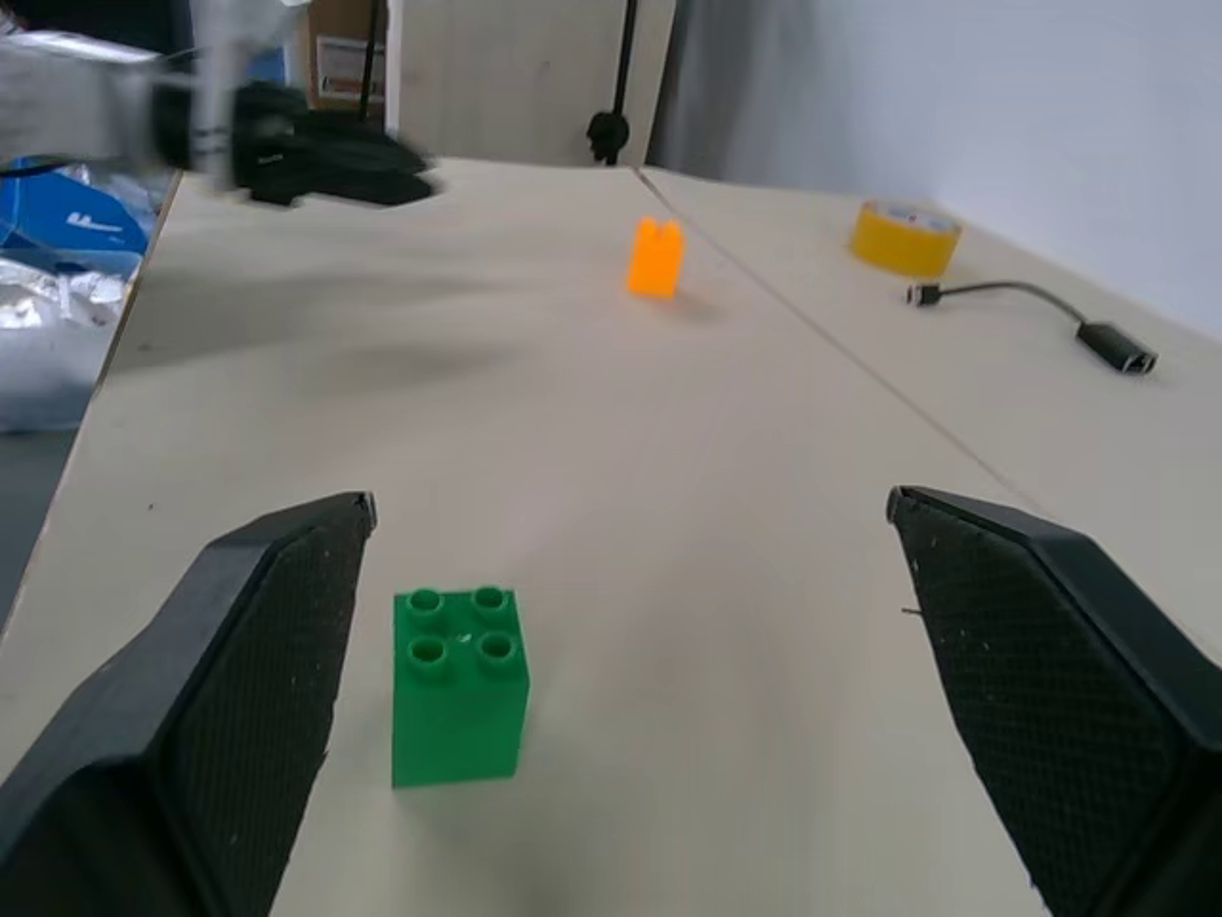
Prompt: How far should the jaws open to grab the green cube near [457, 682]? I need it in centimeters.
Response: approx. 3cm

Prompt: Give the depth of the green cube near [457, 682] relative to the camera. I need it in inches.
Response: approx. 7in

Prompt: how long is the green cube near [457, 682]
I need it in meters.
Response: approx. 0.05m

